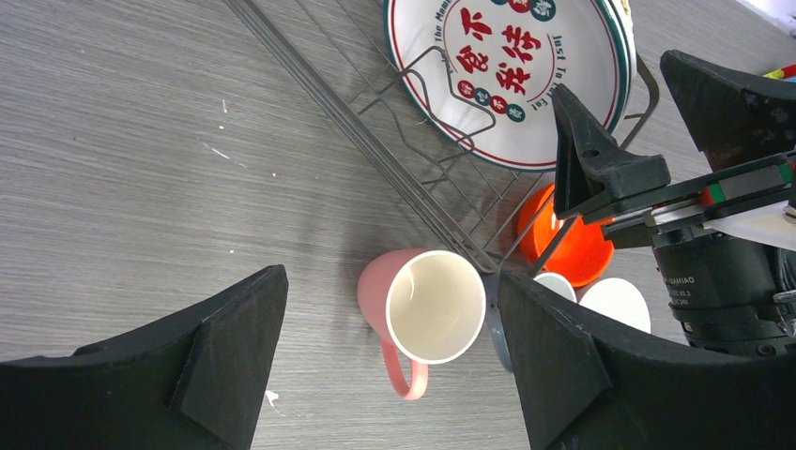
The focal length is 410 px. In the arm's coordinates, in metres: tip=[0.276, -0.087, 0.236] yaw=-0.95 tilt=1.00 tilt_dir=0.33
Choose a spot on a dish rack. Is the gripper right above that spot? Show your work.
Dish rack: pixel (357, 127)
Going straight down, the gripper lands at: (289, 262)
Offset right in the image ≈ 0.059 m
Offset up in the image ≈ 0.124 m
Image right, in the arm's axes = (cos(yaw), sin(yaw)) = (cos(-0.95), sin(-0.95)) = (0.582, -0.813)
Image up, in the arm's axes = (-sin(yaw), cos(yaw)) = (0.813, 0.582)
Move = offset right · image right + offset up · image up = 0.059 · (0.582, -0.813) + 0.124 · (0.813, 0.582) = (0.135, 0.024) m
Target = tip + move = (0.276, -0.087) + (0.135, 0.024) = (0.411, -0.063) m
Distance to move = √(0.135² + 0.024²) = 0.137 m
Lined up (within 0.02 m)? 0.137 ≥ 0.02, so no
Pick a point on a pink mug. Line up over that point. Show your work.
Pink mug: pixel (422, 310)
Going straight down, the gripper lands at: (289, 262)
Offset right in the image ≈ 0.115 m
Offset up in the image ≈ -0.044 m
Image right, in the arm's axes = (cos(yaw), sin(yaw)) = (cos(-0.95), sin(-0.95)) = (0.582, -0.813)
Image up, in the arm's axes = (-sin(yaw), cos(yaw)) = (0.813, 0.582)
Move = offset right · image right + offset up · image up = 0.115 · (0.582, -0.813) + (-0.044) · (0.813, 0.582) = (0.031, -0.119) m
Target = tip + move = (0.276, -0.087) + (0.031, -0.119) = (0.307, -0.206) m
Distance to move = √(0.031² + (-0.119)²) = 0.123 m
Lined up before the move (within 0.02 m)? 0.123 ≥ 0.02, so no
